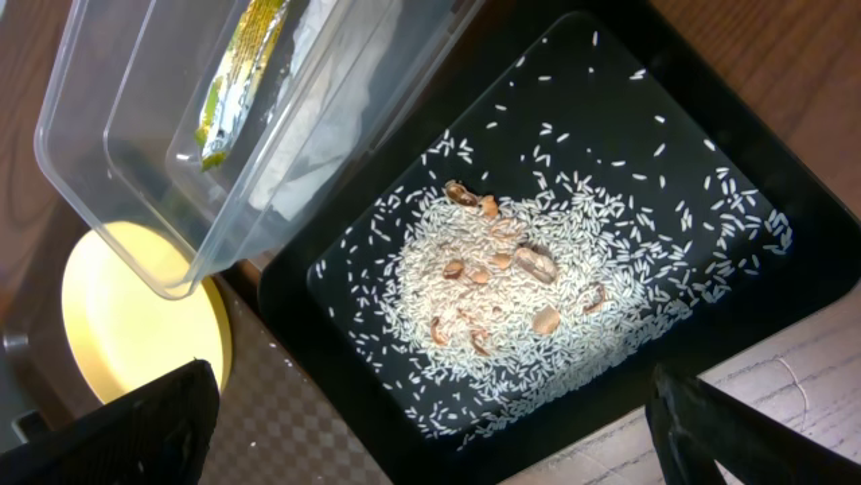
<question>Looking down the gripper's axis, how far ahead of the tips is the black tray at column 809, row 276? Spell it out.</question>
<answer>one hundred six millimetres</answer>
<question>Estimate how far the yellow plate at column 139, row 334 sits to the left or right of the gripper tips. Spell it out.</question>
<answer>left: two hundred fifty-three millimetres</answer>
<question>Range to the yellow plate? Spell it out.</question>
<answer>three hundred seventy-nine millimetres</answer>
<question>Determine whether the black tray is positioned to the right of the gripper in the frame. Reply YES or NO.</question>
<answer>YES</answer>
